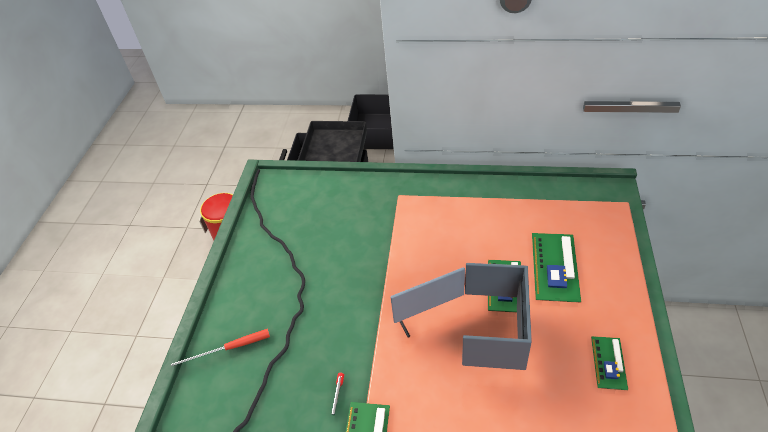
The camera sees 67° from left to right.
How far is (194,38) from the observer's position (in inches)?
125.34

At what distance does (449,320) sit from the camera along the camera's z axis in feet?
4.720

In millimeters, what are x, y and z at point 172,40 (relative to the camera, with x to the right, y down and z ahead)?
(-1163, -965, 3211)

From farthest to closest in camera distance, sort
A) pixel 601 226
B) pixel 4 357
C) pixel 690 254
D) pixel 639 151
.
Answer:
pixel 4 357
pixel 690 254
pixel 639 151
pixel 601 226

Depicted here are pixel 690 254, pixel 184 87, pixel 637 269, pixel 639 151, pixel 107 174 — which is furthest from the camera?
pixel 184 87

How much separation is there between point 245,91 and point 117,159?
31.67 inches

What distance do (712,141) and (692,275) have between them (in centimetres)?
66.6

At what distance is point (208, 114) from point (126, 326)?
144.8cm

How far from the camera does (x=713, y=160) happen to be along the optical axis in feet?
5.870

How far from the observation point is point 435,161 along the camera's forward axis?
193.5 centimetres

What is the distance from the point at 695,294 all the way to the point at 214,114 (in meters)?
2.660

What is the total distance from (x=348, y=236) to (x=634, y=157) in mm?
926

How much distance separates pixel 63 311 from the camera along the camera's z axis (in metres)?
2.551

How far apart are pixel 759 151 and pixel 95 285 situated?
263.2cm

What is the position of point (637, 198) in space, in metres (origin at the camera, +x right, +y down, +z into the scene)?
(0.728, -0.050, 1.676)

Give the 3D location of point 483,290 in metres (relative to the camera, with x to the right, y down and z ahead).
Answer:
(0.240, 0.179, 1.406)

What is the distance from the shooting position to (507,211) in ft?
5.467

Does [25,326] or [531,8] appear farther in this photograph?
[25,326]

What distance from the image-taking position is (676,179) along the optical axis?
186.3 cm

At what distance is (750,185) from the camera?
1843mm

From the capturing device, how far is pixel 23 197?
2.847 meters

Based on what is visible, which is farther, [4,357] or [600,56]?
[4,357]

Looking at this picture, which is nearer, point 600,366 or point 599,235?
point 600,366
